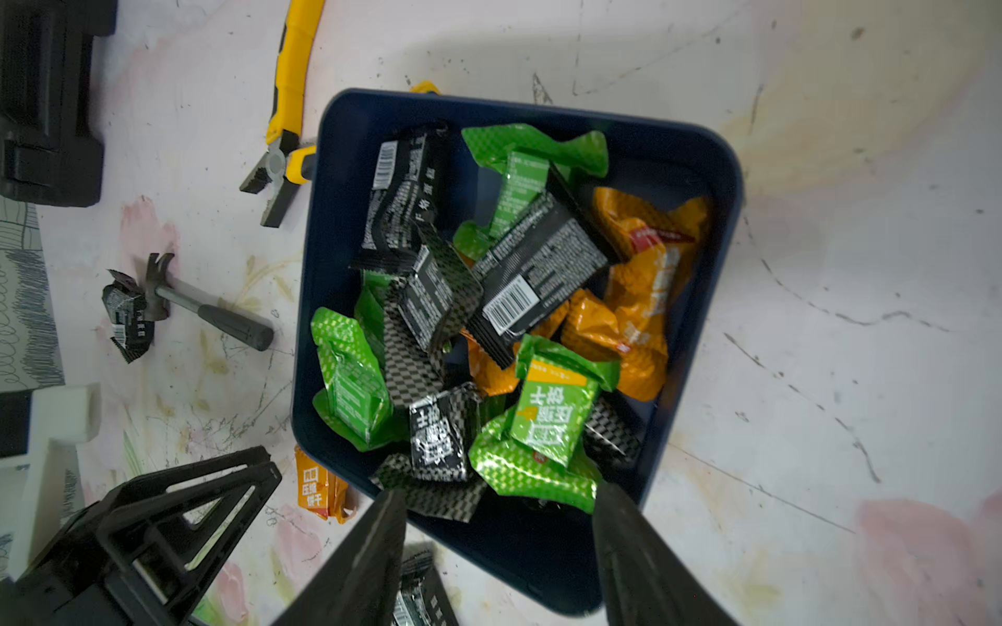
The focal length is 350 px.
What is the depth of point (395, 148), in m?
0.195
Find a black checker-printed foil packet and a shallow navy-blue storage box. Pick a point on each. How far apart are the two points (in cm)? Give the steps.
Black checker-printed foil packet: at (555, 251), depth ≈ 15.9 cm
Shallow navy-blue storage box: at (555, 575), depth ≈ 16.1 cm
Offset in the image plane ≈ 13.8 cm
Depth offset = 16.1 - 15.9 = 0.2 cm
Straight-line distance = √(offset in the image plane² + depth offset²) = √(13.8² + 0.2²) = 13.8 cm
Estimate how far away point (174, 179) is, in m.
0.323
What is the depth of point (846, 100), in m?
0.140
